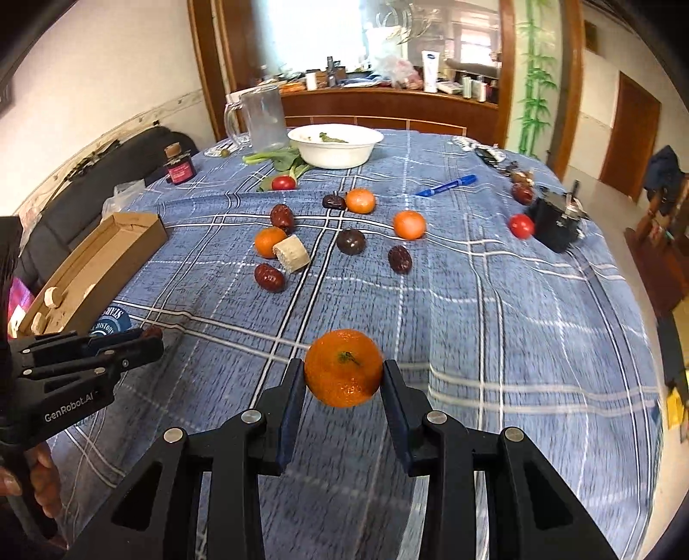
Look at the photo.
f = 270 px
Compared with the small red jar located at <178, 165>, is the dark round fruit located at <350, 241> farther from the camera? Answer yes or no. no
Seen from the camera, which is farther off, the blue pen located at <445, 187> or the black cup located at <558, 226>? My answer is the blue pen.
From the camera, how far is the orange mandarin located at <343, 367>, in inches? Looks like 4.1 in.
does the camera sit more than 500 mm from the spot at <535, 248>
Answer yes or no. no
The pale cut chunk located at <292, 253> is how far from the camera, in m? 0.221 m, roughly.
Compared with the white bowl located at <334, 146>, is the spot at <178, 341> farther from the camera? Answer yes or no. no
